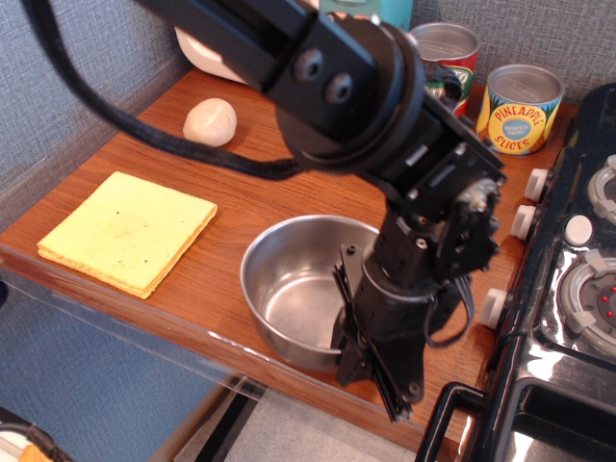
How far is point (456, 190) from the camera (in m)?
0.214
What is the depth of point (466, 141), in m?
0.196
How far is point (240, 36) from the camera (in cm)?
13.3
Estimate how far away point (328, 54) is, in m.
0.146
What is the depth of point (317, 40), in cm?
14.1
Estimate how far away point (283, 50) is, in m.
0.142
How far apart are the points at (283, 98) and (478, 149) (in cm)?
8.7
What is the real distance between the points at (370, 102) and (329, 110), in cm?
1.3
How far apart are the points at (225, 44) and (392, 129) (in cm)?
5.4
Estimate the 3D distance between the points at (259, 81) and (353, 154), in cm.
3.7
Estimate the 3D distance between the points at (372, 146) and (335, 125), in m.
0.013
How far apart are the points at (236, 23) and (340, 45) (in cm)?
2.9
